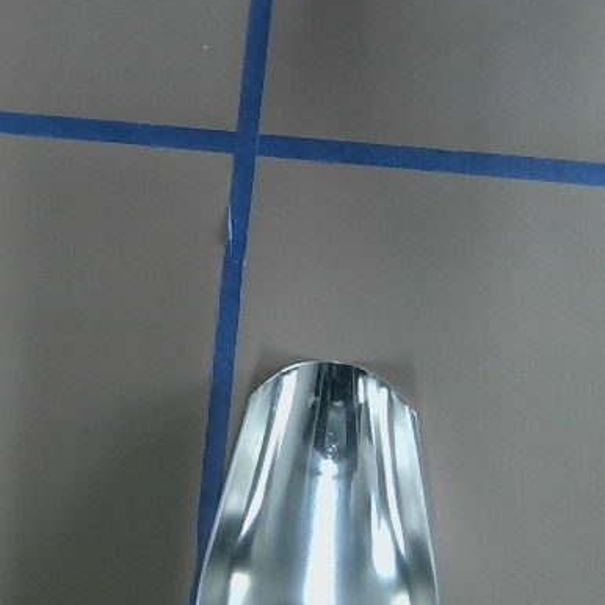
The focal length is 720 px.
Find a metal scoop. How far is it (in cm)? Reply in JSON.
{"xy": [322, 507], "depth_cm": 30.6}
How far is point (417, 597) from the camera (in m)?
0.303
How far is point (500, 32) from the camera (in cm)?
31.4
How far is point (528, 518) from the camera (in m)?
0.319
